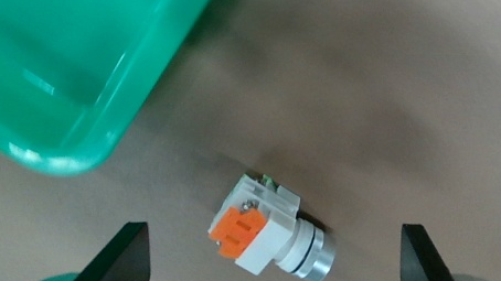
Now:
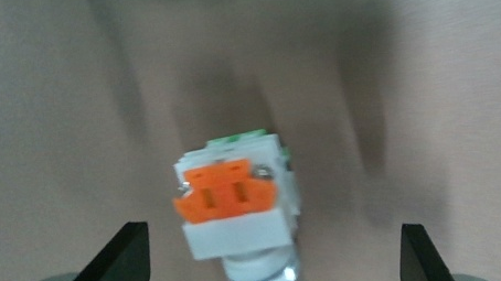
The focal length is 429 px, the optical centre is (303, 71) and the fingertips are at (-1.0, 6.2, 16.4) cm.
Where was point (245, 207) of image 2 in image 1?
[253, 231]
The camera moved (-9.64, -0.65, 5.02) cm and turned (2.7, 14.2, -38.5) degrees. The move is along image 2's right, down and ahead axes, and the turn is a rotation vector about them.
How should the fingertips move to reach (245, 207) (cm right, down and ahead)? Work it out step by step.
In image 1: (253, 231)
Lens distortion: small
With the camera's turn undone = (253, 231) rotated by (-2.7, -14.2, 38.5) degrees = (37, 158)
Disparity in x = 37 - 245 = -208 px
Pixels from centre = 37 - 303 = -266 px
Depth = (focal length · move right - pixels from centre · move ahead) / disparity = (429 · (-9.64) - (-266) · 5.02) / (-208) = (-4135.56 - (-1335.32)) / (-208) = -2800.24 / (-208) = 13.5 cm
Right of the camera = (x - centre x) · depth / focal length = (245 - 303) · 13.5 / 429 = -1.8 cm
Down from the camera = (y - centre y) · depth / focal length = (207 - 71) · 13.5 / 429 = 4.3 cm
Offset = (right, down, depth) - fingertips = (-1.8, 4.3, 13.5) - (-1.0, 6.2, 16.4) = (-0.8, -1.9, -2.9) cm
Between the fingers? no
